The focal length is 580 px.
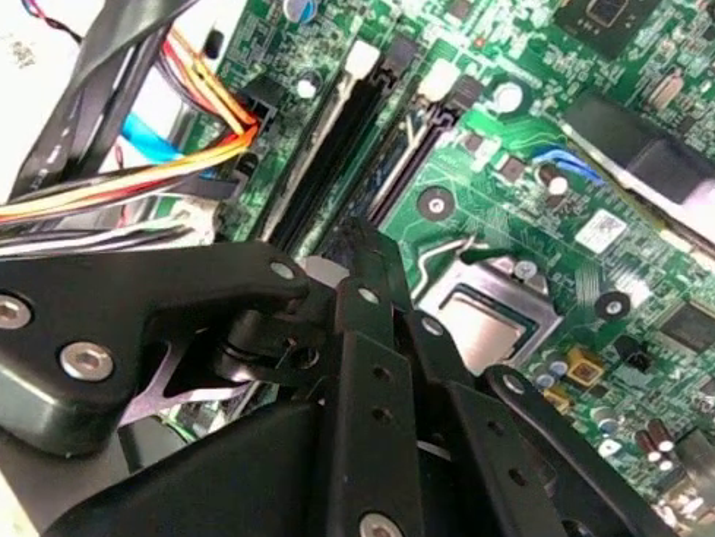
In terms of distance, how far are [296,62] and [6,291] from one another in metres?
0.120

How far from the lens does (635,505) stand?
3.89 inches

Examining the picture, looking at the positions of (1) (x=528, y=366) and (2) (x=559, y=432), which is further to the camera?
(1) (x=528, y=366)

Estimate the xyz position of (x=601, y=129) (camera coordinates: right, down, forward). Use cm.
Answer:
(5.2, -3.0, 12.9)

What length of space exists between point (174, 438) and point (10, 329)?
201 millimetres

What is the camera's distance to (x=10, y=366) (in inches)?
2.50

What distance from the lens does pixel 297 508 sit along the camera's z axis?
0.068 metres

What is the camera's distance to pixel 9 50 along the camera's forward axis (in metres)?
0.129

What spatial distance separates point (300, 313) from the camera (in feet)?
0.380

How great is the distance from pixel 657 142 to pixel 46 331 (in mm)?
110

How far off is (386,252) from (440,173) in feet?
0.143

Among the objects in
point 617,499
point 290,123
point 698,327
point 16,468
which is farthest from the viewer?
point 698,327

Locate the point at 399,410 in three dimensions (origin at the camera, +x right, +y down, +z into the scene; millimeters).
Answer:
(6, 21, 86)

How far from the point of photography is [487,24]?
0.166 m

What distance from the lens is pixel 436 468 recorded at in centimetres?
9.0

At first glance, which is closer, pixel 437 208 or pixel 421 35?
pixel 421 35

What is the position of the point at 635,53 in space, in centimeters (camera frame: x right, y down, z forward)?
(7.7, -6.0, 16.8)

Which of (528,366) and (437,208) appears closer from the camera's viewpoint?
(437,208)

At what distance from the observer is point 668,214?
0.119 metres

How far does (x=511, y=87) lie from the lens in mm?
173

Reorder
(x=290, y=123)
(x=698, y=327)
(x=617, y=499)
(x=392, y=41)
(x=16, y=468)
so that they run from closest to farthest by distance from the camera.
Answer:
(x=16, y=468) < (x=617, y=499) < (x=392, y=41) < (x=290, y=123) < (x=698, y=327)

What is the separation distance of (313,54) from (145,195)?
0.214ft

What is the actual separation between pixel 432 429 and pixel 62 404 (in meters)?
0.061
